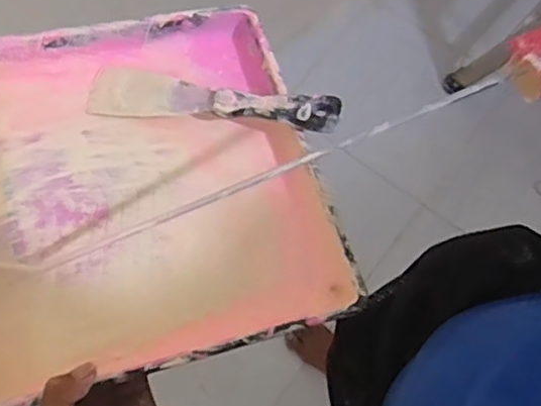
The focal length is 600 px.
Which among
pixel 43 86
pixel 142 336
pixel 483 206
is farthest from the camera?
pixel 483 206

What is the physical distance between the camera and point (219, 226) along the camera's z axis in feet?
1.565

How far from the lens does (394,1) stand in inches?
64.83

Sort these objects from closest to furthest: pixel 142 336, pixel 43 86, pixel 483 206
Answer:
1. pixel 142 336
2. pixel 43 86
3. pixel 483 206

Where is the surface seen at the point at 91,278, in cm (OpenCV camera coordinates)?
(-13.6, 5.7, 44.4)

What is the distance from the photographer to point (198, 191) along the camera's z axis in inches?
18.91

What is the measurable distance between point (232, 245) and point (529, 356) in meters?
0.214

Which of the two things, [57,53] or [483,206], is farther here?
[483,206]

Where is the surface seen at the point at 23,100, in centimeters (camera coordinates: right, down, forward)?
(-20.9, -8.7, 48.3)

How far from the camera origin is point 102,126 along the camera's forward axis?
1.605ft

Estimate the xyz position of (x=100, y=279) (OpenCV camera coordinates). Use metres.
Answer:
(-0.130, 0.058, 0.446)

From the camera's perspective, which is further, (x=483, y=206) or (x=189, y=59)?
(x=483, y=206)

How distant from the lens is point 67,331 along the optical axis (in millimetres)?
424

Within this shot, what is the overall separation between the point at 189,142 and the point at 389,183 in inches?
41.56

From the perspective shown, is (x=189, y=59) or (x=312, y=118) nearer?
(x=312, y=118)

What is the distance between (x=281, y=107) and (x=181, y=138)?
0.292 ft

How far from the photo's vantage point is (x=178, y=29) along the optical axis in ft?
1.684

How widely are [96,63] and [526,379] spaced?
39.2cm

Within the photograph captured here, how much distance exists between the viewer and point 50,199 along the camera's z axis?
0.460m

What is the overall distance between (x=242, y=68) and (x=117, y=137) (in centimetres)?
12.9

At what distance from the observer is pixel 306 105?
46.9cm

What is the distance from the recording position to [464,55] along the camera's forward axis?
161.6cm

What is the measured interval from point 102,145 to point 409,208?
1093 millimetres
